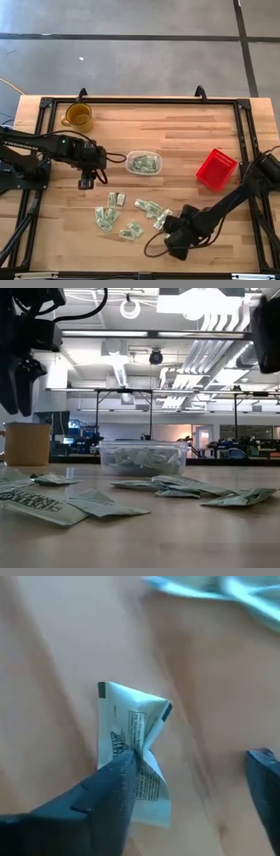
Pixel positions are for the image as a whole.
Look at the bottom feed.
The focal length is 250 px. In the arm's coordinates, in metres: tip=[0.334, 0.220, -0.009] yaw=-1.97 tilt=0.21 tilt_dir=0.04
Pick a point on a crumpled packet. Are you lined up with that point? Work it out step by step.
Crumpled packet: pixel (118, 719)
Spot straight below the gripper: (194, 759)
Gap right in the picture ~ -0.030 m
Gap up in the picture ~ 0.018 m
Picture right, in the arm's axes = (cos(yaw), sin(yaw)) = (cos(-1.97), sin(-1.97)) = (-0.389, -0.921)
Picture up, in the arm's axes = (-sin(yaw), cos(yaw)) = (0.921, -0.389)
Move = gap right * picture right + gap up * picture up = -0.030 * (-0.389, -0.921) + 0.018 * (0.921, -0.389) = (0.028, 0.021) m
Goal = tip + move = (0.334, 0.220) + (0.028, 0.021) = (0.362, 0.241) m
Length of the move = sqrt(0.028**2 + 0.021**2) = 0.035 m
Lined up (within 0.02 m)? 0.035 >= 0.02, so no
